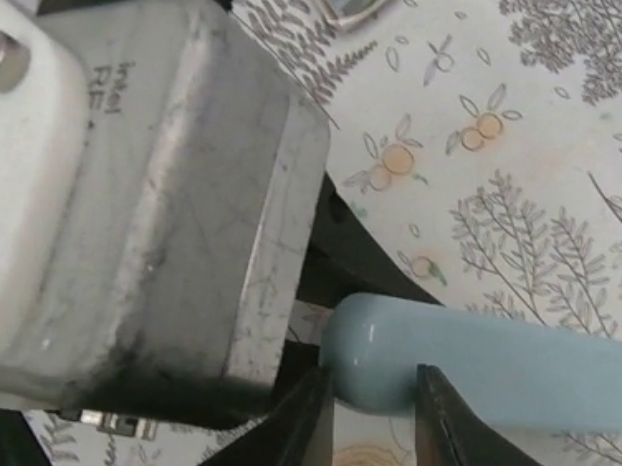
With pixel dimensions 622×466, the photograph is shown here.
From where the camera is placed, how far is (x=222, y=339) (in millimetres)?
64

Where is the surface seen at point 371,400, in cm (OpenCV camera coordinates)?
(1.4, 3.9, 14.6)

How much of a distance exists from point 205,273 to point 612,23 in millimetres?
223

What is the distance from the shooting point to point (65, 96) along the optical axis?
63 mm

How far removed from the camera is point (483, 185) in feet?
0.784

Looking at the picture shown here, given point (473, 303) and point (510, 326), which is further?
point (473, 303)

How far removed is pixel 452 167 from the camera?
0.802 feet

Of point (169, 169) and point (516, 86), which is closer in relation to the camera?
point (169, 169)

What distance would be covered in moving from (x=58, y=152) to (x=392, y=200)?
7.73 inches

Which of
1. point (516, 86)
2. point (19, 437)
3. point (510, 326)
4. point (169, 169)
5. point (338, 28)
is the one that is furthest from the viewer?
point (19, 437)

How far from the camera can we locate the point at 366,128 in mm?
259

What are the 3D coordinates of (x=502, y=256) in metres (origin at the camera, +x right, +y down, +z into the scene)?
(0.070, 0.009, 0.232)

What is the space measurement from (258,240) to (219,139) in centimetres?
1.1

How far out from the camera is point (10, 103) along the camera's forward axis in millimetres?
65

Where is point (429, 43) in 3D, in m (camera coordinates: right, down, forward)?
(0.046, -0.073, 0.257)

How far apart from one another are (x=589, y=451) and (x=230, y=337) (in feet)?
0.618

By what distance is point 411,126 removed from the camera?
25.3 cm

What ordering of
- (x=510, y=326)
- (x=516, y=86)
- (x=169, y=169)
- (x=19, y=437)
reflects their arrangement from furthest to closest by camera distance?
(x=19, y=437) > (x=516, y=86) > (x=510, y=326) > (x=169, y=169)

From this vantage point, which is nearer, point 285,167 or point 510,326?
point 285,167

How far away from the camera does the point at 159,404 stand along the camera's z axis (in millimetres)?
62

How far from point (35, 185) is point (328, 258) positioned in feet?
0.345

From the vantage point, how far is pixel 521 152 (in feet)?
0.775
